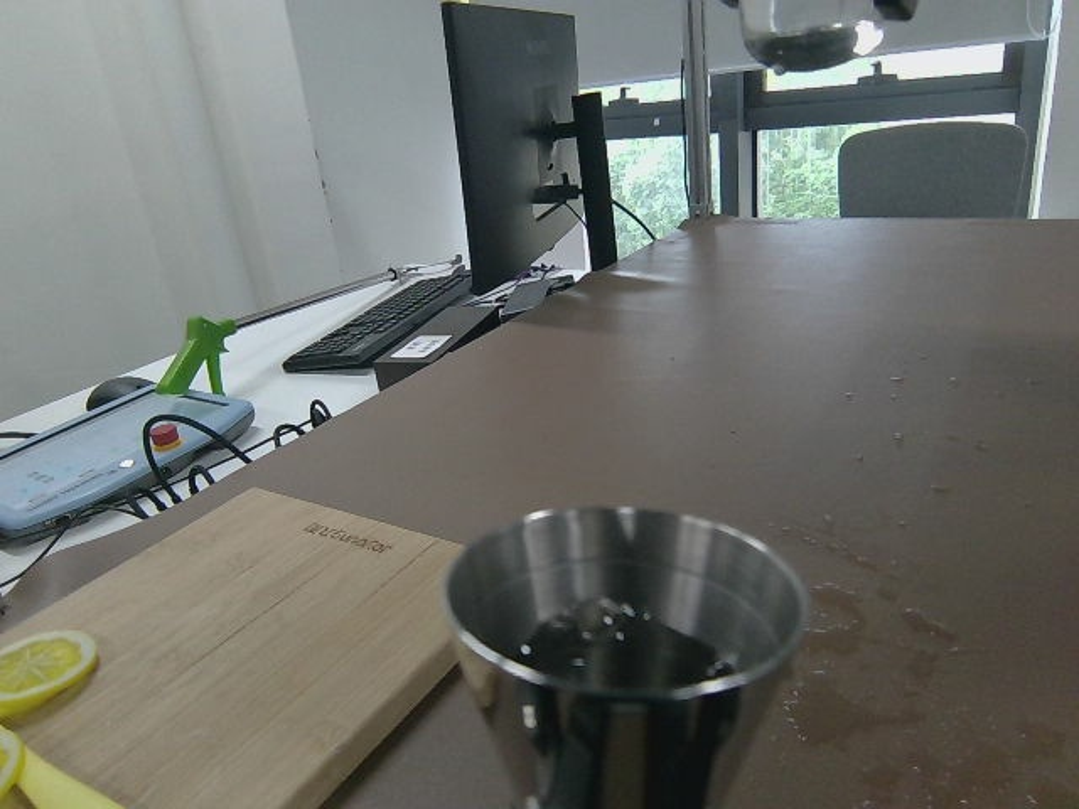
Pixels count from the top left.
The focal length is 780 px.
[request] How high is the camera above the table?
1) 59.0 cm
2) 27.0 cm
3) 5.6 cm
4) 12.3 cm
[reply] 2
